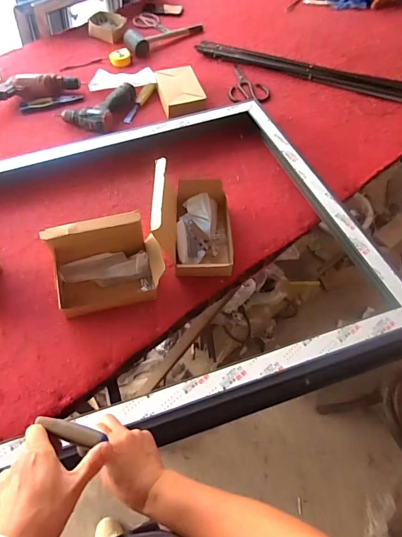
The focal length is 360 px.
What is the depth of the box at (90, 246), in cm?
67.2
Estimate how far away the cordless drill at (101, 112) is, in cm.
104.7
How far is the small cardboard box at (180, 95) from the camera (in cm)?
106.2
